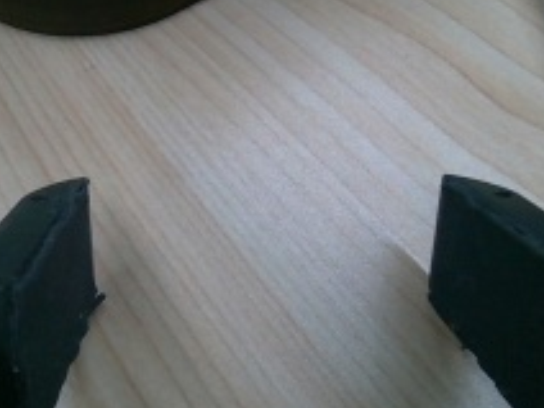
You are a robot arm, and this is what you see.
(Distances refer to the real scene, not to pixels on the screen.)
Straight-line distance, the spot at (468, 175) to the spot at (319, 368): 0.052 m.
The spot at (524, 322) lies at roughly 0.072 m from the camera.
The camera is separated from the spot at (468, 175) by 0.122 m.
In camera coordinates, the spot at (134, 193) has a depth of 0.113 m.
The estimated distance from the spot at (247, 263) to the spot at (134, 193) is 0.028 m.
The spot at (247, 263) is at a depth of 0.109 m.
